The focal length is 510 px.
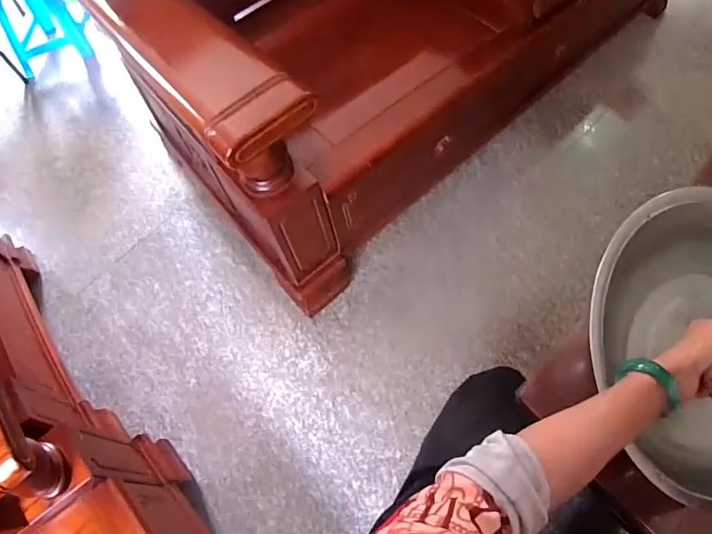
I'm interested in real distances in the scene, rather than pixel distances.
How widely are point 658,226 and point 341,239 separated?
632 mm

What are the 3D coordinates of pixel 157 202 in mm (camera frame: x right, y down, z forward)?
(-538, -169, 1306)

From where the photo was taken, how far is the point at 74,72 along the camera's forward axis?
5.183 feet

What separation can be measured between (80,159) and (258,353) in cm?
89.0

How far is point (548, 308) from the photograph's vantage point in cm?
107.2

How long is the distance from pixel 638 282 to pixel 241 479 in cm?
85.6

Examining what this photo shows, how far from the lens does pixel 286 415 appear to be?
1.041 m

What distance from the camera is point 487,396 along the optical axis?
60.5cm

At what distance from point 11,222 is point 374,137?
1.225 meters

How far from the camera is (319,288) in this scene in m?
1.038

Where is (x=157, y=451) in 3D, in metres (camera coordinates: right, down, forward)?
(-0.400, 0.379, 0.935)

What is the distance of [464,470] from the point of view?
0.310 meters

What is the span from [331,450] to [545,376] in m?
0.568

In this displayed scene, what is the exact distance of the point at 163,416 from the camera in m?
1.061

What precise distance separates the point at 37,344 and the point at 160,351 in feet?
0.974

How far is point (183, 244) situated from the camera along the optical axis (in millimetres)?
1250

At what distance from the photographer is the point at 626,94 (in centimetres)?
128.1

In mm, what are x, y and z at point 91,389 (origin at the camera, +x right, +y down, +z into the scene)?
(-633, 303, 1090)
